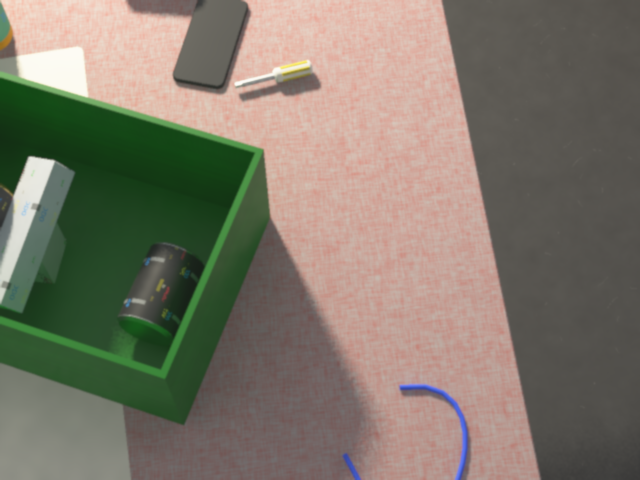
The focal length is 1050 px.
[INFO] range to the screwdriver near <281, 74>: 147 centimetres
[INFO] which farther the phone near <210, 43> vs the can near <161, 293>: the phone
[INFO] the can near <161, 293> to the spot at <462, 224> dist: 41 centimetres
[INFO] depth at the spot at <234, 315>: 133 centimetres
